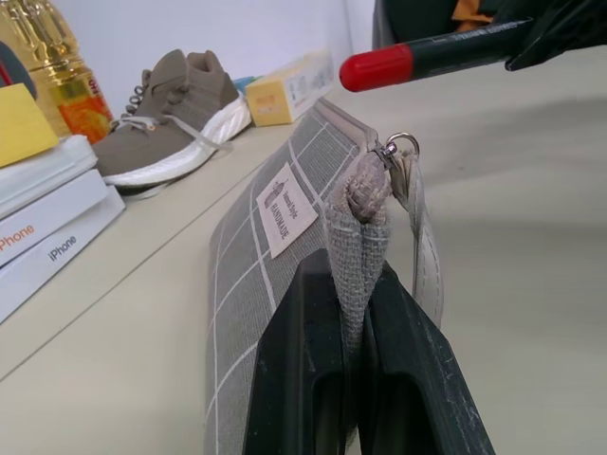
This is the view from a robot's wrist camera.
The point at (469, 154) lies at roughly 29.4 cm from the camera.
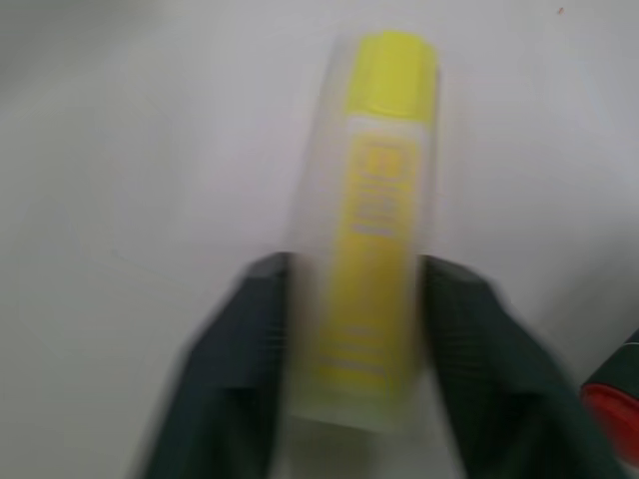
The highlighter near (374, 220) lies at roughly 9.1 cm from the camera.
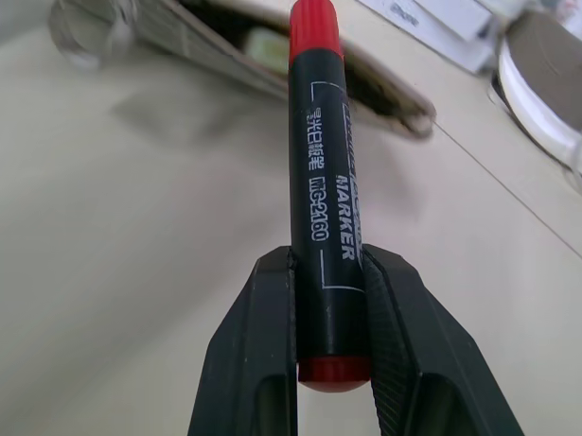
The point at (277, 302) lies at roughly 6.9 cm from the camera.
